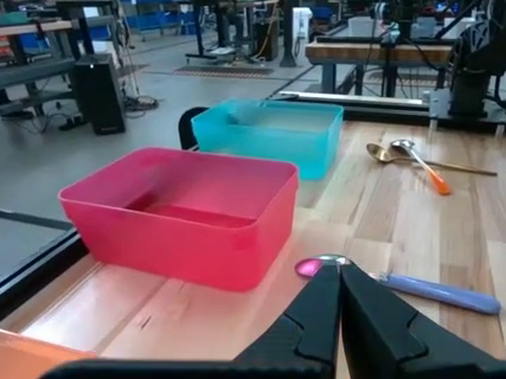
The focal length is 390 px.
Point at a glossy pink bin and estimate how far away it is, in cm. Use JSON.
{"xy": [207, 232], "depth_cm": 28.4}
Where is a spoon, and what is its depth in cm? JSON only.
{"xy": [479, 302], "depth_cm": 29.2}
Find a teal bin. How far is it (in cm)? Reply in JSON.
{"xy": [266, 140], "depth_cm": 48.2}
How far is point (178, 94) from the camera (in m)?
4.195
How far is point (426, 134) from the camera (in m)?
0.640
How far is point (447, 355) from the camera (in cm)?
5.8
